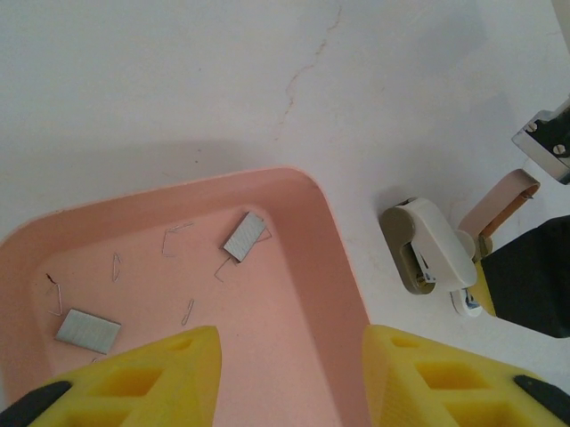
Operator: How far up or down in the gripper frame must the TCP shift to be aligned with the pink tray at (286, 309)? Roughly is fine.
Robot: It's 6 centimetres down.
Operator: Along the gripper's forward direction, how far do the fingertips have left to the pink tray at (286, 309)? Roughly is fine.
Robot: About 8 centimetres along the axis.
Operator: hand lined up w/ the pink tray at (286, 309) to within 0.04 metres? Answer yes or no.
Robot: no
